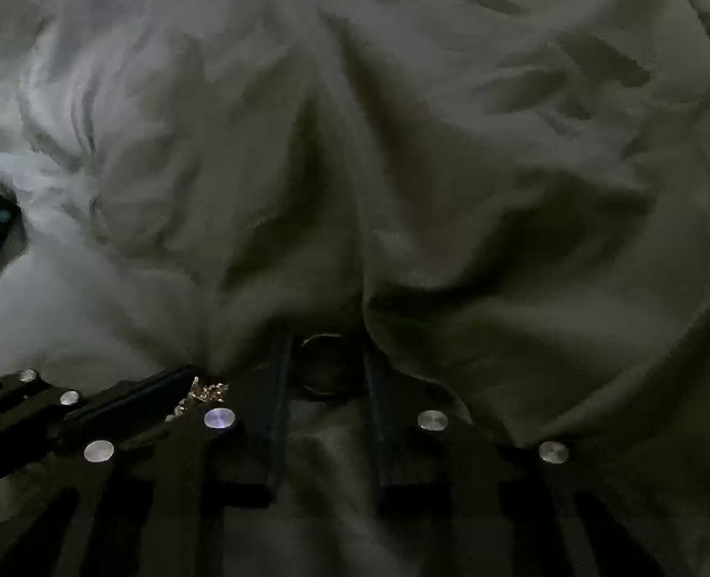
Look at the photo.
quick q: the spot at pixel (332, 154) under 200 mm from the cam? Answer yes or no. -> Yes
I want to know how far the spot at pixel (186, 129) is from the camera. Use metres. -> About 0.145 m
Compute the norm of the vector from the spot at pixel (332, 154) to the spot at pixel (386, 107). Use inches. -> About 0.8 in
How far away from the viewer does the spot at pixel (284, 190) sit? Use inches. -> About 4.8 in
